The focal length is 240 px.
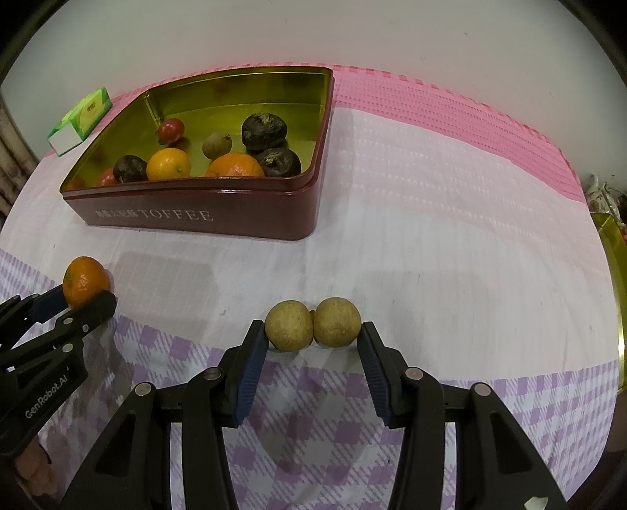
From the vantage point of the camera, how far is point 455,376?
0.380 ft

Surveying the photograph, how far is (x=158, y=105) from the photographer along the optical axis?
0.21 meters

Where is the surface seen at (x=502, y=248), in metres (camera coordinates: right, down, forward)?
(0.158, -0.016, 0.152)

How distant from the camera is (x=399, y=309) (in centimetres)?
13.3

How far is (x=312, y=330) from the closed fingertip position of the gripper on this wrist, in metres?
0.02

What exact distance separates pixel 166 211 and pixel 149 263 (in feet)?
0.14

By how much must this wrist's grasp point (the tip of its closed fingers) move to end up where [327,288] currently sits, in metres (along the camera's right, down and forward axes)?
(0.008, -0.025, 0.009)

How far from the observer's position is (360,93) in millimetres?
235

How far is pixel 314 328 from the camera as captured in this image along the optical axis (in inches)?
4.50

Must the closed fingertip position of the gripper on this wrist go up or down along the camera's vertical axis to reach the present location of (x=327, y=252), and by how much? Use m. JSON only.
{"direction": "up", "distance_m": 0.046}

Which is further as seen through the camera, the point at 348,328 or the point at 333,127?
the point at 333,127

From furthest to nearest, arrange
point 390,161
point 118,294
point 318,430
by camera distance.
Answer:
1. point 390,161
2. point 118,294
3. point 318,430

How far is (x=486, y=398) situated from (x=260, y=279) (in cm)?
12.7

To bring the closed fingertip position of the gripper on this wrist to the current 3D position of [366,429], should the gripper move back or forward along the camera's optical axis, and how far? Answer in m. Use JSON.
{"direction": "back", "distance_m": 0.024}

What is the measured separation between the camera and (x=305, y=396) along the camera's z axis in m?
0.11

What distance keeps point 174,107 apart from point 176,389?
12.19 inches

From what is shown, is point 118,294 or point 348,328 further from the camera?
point 118,294

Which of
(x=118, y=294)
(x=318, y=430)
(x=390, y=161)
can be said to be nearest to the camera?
(x=318, y=430)

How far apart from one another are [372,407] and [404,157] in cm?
19.3

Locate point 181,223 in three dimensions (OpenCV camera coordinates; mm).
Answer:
(-86, -30, 142)

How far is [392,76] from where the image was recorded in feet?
0.85

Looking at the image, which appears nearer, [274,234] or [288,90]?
[274,234]

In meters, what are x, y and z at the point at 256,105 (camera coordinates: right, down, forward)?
(-0.061, -0.180, 0.220)

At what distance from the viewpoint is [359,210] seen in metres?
0.16

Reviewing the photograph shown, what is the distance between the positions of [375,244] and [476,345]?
0.10 m

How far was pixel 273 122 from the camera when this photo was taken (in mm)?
170

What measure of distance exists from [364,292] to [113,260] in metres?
0.19
